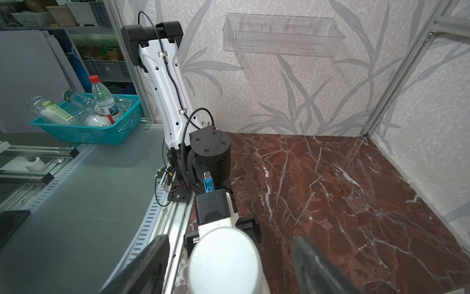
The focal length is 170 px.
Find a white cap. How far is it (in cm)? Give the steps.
Location: (226, 268)
Opposite edges: (189, 260), (260, 260)
Span in the image = 260 - 189 = 71 px
True span ≈ 3.8 cm
Depth = focal length · true span / span in the image = 170 · 3.8 / 71 = 9.1 cm
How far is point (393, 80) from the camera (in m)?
0.624
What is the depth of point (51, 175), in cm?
57.5
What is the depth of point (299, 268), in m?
0.087
